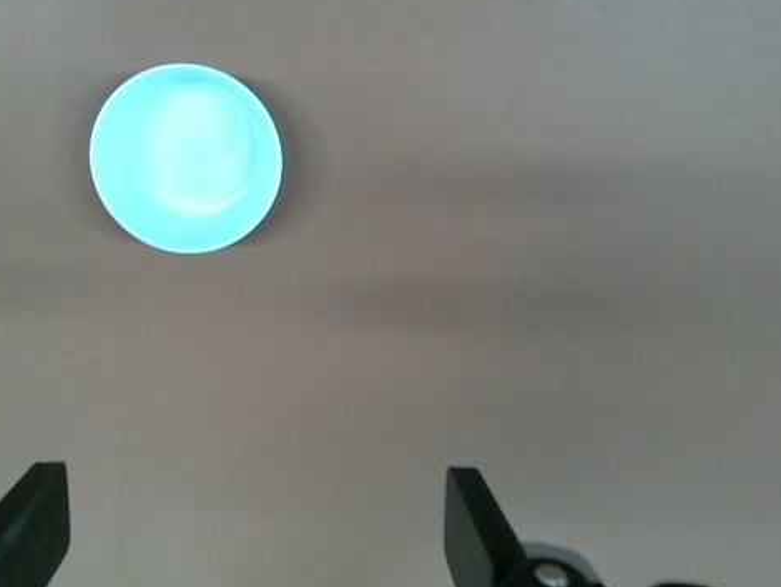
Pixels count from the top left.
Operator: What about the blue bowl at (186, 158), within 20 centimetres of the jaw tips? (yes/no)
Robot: No
